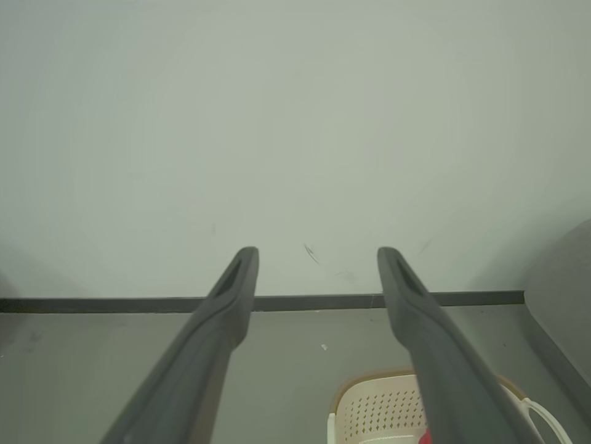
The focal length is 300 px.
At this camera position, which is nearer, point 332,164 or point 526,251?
point 332,164

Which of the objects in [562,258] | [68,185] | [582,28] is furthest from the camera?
[68,185]

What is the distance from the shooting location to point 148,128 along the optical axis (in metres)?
0.517

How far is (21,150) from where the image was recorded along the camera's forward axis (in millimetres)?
541

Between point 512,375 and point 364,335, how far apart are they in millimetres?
302

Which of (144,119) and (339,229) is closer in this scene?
(144,119)

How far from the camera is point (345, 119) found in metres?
0.496

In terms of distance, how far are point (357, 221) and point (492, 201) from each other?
27.3 centimetres

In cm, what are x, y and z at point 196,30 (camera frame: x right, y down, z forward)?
(-14.5, -28.0, 43.8)

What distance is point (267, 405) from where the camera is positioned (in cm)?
53.2

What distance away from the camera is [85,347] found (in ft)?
2.085

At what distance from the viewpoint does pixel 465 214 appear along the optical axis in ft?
1.906

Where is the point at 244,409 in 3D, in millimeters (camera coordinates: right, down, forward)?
(-88, 324, 528)

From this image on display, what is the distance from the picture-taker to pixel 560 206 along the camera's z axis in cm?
56.2

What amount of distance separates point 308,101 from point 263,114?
0.253ft

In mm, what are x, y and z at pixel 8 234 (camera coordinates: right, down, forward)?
(-584, 26, 632)

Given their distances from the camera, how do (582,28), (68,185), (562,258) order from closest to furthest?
(582,28) < (562,258) < (68,185)

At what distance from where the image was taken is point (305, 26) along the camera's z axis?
42.7 centimetres

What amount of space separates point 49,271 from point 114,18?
1.782 ft

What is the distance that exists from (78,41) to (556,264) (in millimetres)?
873

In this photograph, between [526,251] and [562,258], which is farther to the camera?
[526,251]

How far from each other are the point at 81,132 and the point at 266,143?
31.2 centimetres

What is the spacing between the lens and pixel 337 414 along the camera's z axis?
38.2cm
